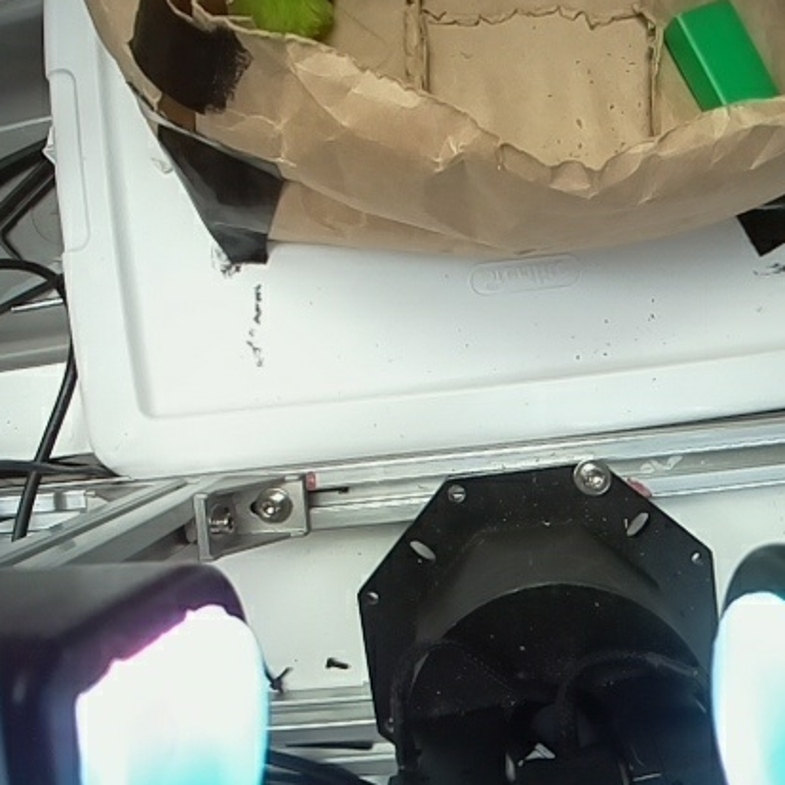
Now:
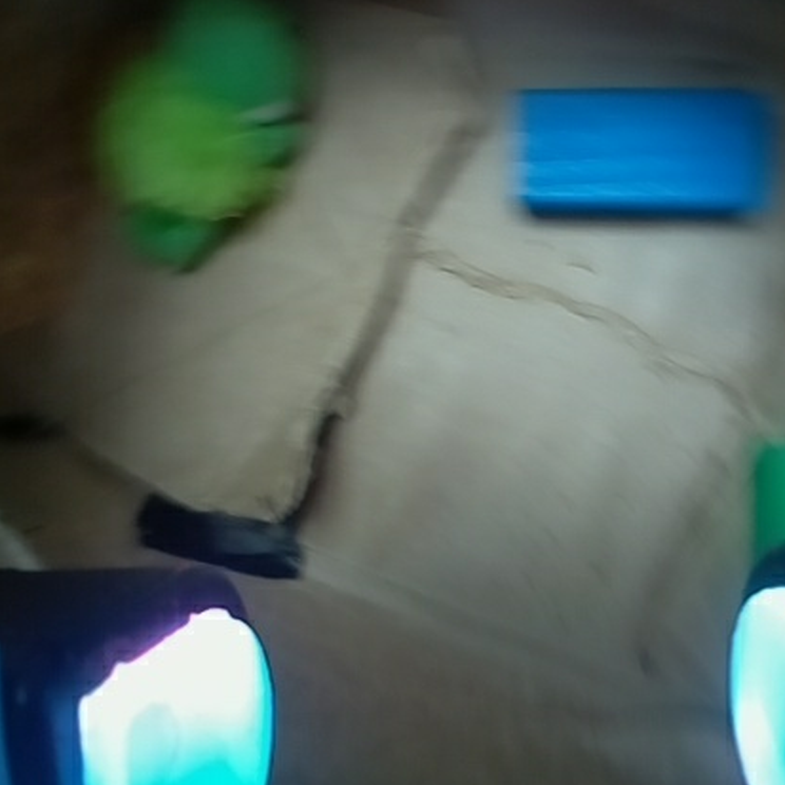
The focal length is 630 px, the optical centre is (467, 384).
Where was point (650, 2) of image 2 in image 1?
out of view
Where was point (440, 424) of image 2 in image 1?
[486, 112]
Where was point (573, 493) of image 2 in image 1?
[579, 115]
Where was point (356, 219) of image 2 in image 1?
[383, 17]
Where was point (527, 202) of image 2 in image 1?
out of view
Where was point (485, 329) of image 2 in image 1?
[487, 47]
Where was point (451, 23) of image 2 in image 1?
out of view
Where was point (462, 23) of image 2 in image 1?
out of view
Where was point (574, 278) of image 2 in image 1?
out of view
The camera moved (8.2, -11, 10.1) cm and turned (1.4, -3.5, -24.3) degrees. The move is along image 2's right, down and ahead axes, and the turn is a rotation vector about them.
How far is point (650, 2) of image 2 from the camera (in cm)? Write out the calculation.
Match in image 1: out of view, so can't triangulate
Depth by eye ≈ 17.6 cm
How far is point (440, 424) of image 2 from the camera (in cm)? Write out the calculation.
Match in image 1: (486, 112)
Lens distortion: small
Corrected for the turn = (486, 112) rotated by (-1.4, 3.5, 24.3) degrees = (630, 167)
Disparity in y = 167 − 424 = -257 px
Pixels from centre = 167 − 384 = -217 px
Depth = (focal length × move down − pixels from centre × move ahead) / disparity = (630 × (-11) − (-217) × 10.1) / (-257) = (-6930 − (-2191.7)) / (-257) = -4738.3 / (-257) = 18.4 cm
